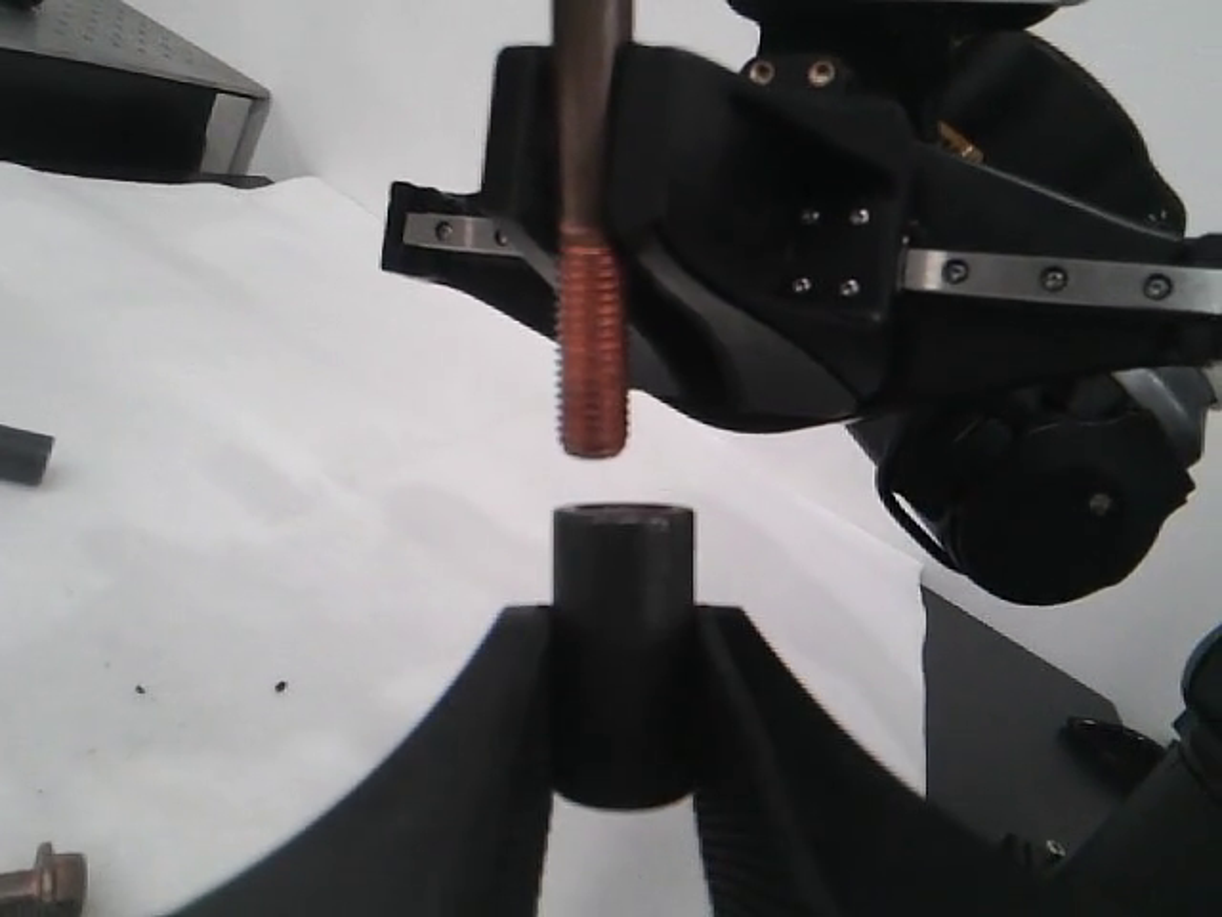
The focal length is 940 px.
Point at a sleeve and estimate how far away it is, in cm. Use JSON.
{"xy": [621, 612], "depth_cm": 10.8}
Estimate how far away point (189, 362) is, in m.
0.46
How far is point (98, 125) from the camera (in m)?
0.67
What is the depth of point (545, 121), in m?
0.13
